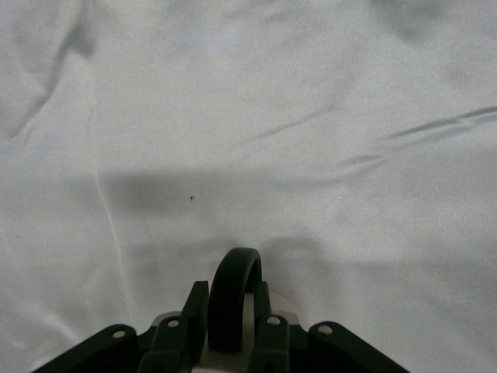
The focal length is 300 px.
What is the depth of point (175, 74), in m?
0.206
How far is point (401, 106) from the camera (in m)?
0.182
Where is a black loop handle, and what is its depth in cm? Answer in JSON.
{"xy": [238, 272], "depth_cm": 13.9}
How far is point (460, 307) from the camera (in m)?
0.188
